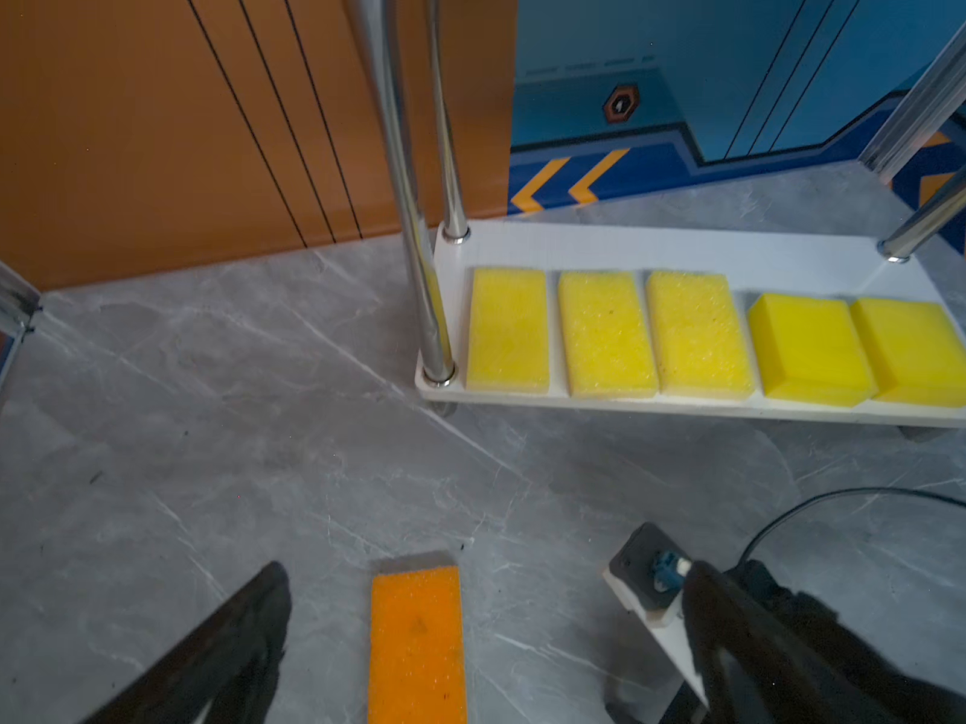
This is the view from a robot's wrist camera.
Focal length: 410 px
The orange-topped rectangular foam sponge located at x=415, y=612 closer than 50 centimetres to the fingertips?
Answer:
Yes
